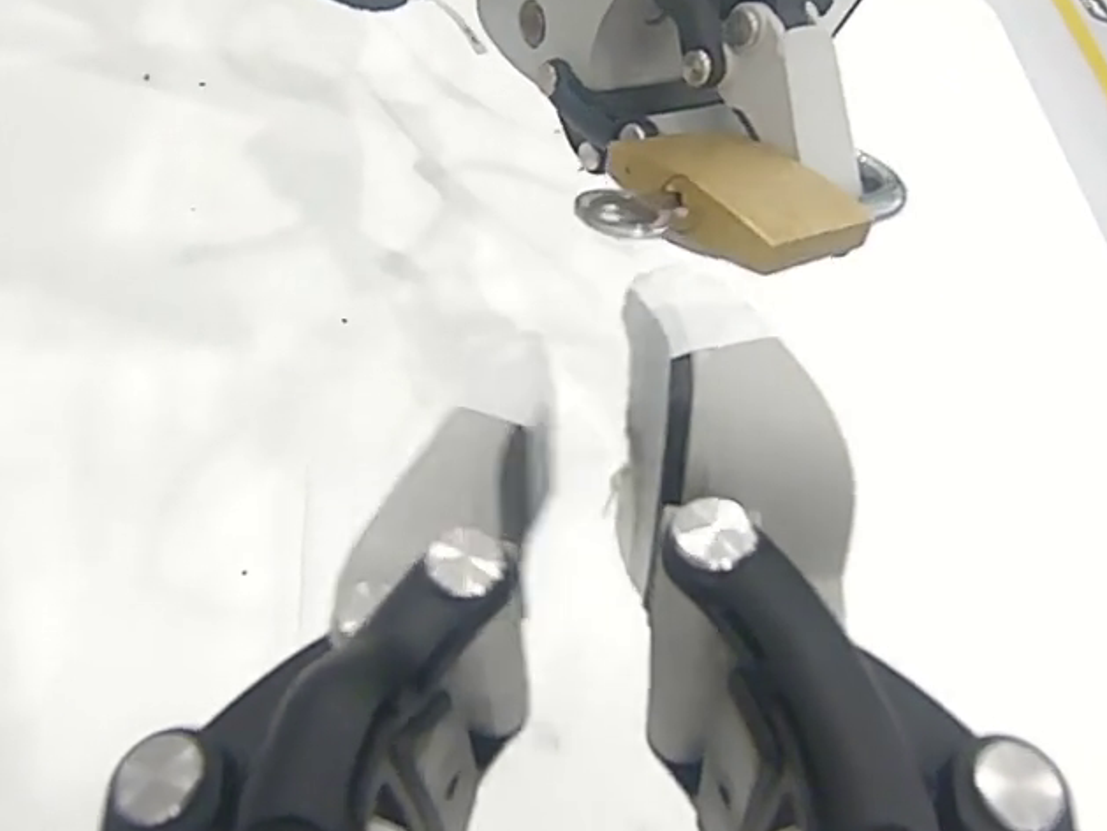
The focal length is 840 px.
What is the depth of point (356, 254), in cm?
32.9
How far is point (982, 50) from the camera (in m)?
0.556
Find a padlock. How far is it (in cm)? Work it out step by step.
Location: (734, 205)
Edge pixels: (613, 154), (862, 244)
Size in the image = sqrt((862 - 613)^2 + (244 - 154)^2) = 265 px
Real size ≈ 5.3 cm
Depth = focal length * real size / size in the image = 840 * 5.3 / 265 = 16.8 cm
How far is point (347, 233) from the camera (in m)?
0.333
